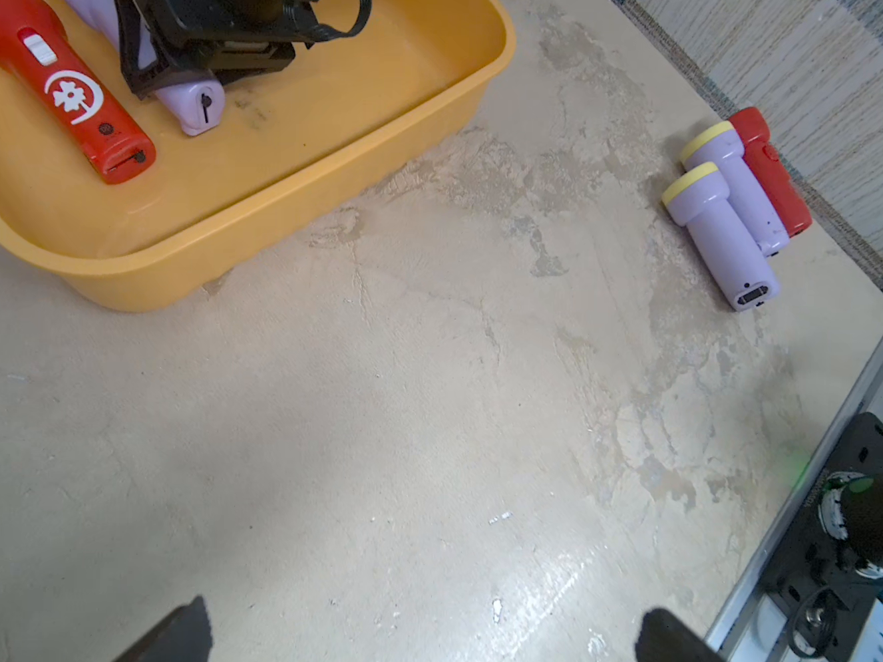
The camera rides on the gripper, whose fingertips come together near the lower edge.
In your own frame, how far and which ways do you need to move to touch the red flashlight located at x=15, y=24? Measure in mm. The fingertips need to go 236 millimeters left, 143 millimeters up and 250 millimeters forward.
